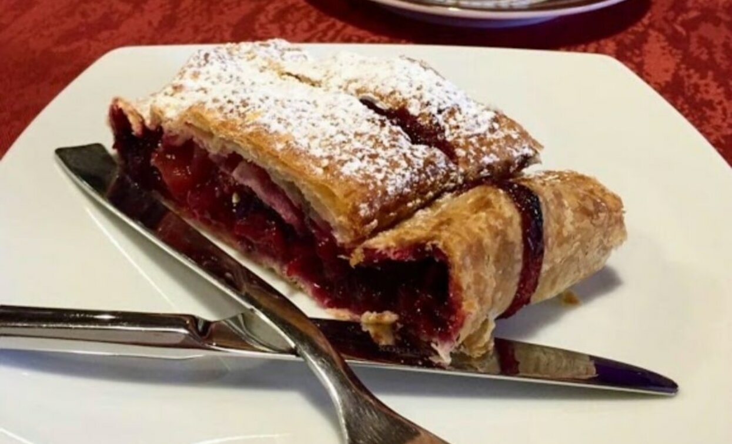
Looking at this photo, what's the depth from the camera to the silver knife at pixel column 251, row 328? Looking through the camera, the silver knife at pixel column 251, row 328 is about 32.4 cm away.
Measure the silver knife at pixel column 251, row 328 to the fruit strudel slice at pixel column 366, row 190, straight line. The distance from the silver knife at pixel column 251, row 328 to the fruit strudel slice at pixel column 366, row 190 is 4.6 cm.
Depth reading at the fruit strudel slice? The fruit strudel slice appears at a camera distance of 33.8 cm.
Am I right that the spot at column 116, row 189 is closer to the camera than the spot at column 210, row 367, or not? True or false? False.
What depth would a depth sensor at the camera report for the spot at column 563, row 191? From where the picture was taken, the spot at column 563, row 191 is about 34.4 cm away.
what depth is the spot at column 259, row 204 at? Relative to the camera, the spot at column 259, row 204 sits at a depth of 36.8 cm.
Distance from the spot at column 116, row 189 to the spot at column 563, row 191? Taking depth into account, the spot at column 563, row 191 and the spot at column 116, row 189 are 12.6 cm apart.
